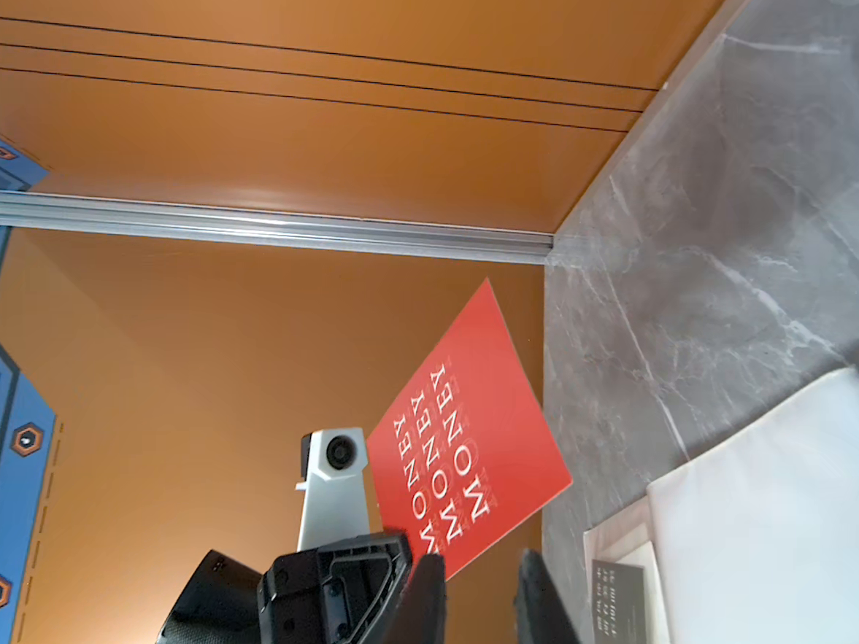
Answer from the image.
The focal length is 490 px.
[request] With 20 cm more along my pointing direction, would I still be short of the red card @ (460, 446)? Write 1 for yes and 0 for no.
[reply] 0
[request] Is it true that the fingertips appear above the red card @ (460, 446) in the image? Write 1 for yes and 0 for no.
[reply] 0
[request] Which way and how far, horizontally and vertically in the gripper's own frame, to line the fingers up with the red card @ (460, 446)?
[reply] left 0.9 cm, then down 6.8 cm
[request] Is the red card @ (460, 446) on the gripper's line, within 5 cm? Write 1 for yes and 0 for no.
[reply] 0
